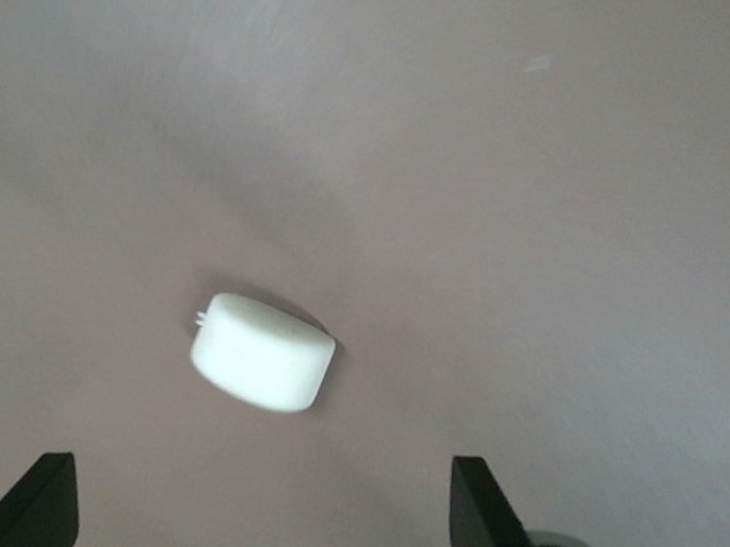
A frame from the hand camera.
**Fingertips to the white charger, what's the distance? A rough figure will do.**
Approx. 112 mm

